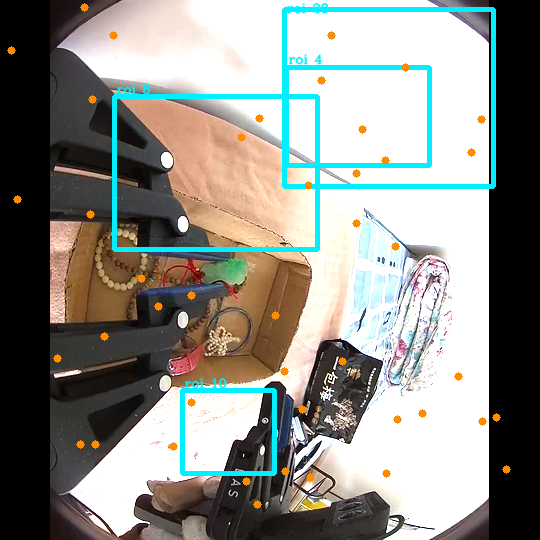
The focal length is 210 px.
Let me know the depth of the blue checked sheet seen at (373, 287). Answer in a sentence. The distance between the camera and the blue checked sheet seen at (373, 287) comes out to 63.1cm.
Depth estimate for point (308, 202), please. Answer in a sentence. Point (308, 202) appears at a camera distance of 34.3cm.
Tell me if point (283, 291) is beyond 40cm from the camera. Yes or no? No
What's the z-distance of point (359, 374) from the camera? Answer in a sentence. The distance from the camera to point (359, 374) is 36.1cm.
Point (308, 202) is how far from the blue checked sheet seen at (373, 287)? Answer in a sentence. Measured point to point, the blue checked sheet seen at (373, 287) and point (308, 202) are 42.6cm apart.
